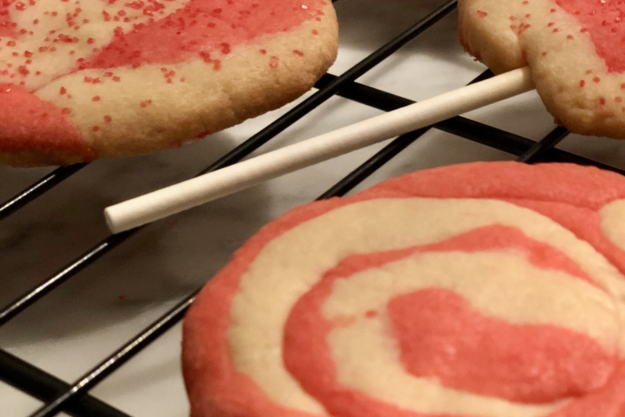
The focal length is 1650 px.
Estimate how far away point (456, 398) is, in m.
0.298
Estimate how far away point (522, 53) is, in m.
0.388
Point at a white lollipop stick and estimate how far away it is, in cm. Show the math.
Position in the image: (313, 148)
Edges: (106, 223), (526, 79)
Size in the image = √((526 − 106)² + (223 − 79)²) = 444 px
Physical size ≈ 9.5 cm
Distance = focal length × physical size ÷ size in the image = 1650 × 9.5 ÷ 444 = 35.3 cm
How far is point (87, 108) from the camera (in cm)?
37.0
